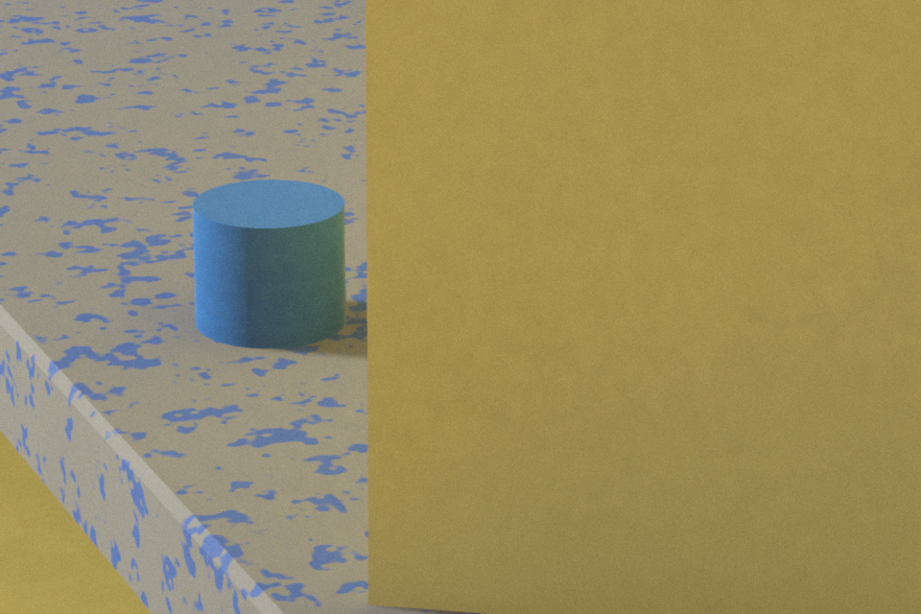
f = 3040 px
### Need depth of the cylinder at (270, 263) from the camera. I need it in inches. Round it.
24

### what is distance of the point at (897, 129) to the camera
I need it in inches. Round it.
19

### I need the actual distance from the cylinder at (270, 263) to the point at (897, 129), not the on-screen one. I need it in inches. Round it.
7

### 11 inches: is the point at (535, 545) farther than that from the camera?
yes

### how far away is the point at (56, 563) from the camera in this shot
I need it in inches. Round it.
102

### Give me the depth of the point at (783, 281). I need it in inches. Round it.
19

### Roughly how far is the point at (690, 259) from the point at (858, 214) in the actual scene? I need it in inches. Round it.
1

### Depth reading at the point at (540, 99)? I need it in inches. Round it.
19

